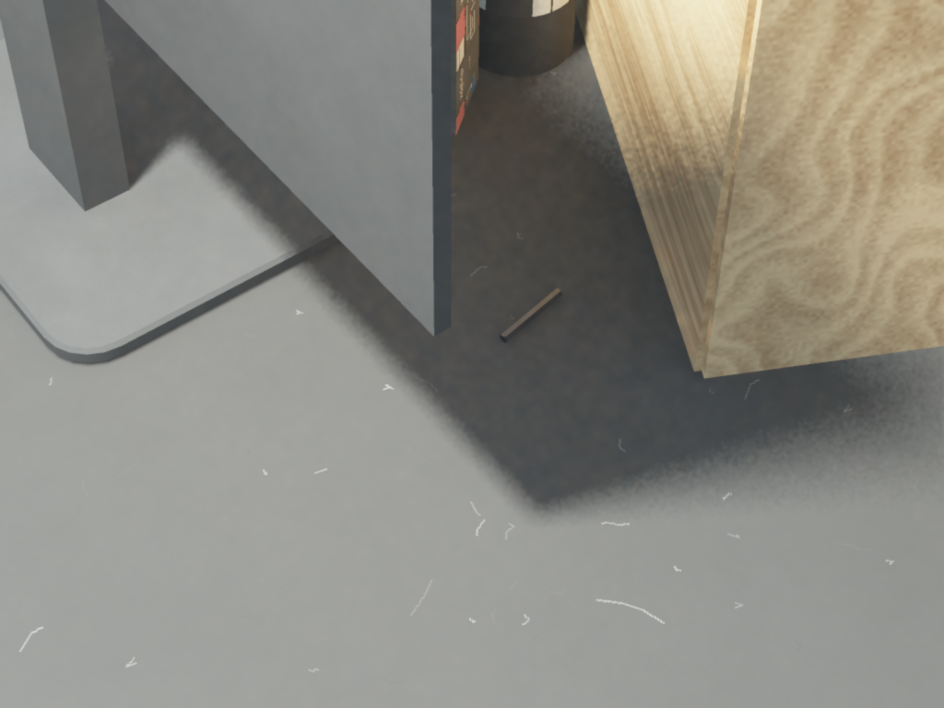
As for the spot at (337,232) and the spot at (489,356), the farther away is the spot at (489,356).
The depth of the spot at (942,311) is 89.5 centimetres.
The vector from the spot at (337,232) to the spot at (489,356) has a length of 15.5 centimetres.
